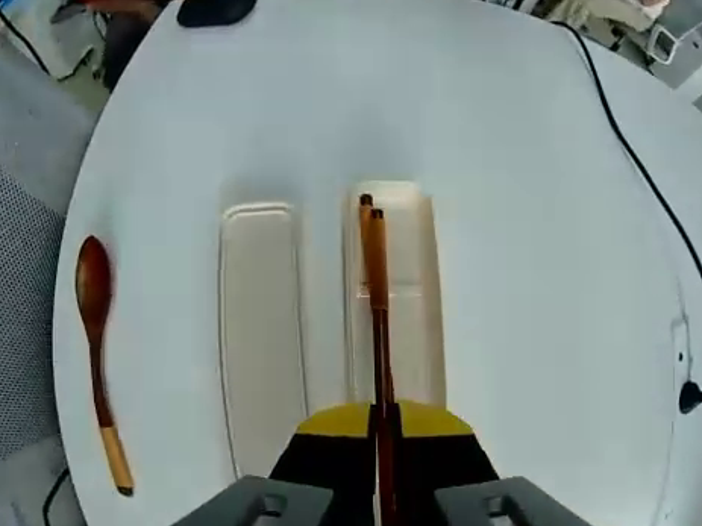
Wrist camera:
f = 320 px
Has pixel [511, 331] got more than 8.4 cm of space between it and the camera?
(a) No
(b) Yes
b
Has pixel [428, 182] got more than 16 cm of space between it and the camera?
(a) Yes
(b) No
a
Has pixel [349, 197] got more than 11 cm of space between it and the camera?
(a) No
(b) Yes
b
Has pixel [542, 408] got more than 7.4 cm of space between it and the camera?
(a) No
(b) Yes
b
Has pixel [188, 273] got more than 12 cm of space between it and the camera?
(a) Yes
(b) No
a
